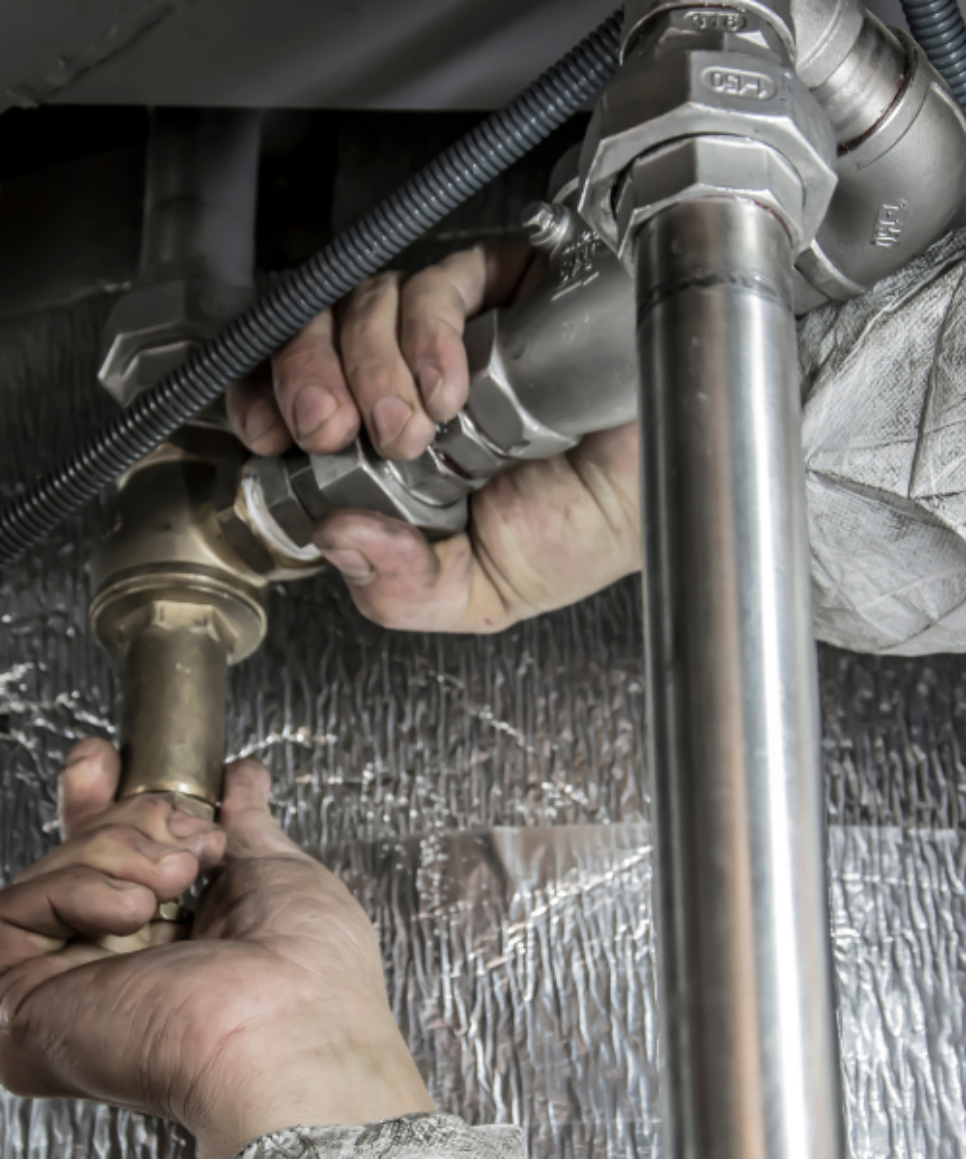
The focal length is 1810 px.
Query: How wide is the brass fitting at pixel (176, 613) where the fingers would close on it? I need it in cm.
Result: about 9.1cm
Query: How wide is the hexagonal nut at pixel (704, 109) where the fingers would close on it? I need it in cm.
Result: about 8.0cm
Query: Which is nearer to us in this shot, the brass fitting at pixel (176, 613) or the union nut at pixel (708, 180)?
Result: the union nut
Query: Which sits in front relative to the camera, the gray sleeve at pixel (391, 1140) or the hexagonal nut at pixel (704, 109)?
Result: the hexagonal nut
Query: How long is it, the brass fitting at pixel (176, 613)? I need it in cm.
Result: about 19.3cm
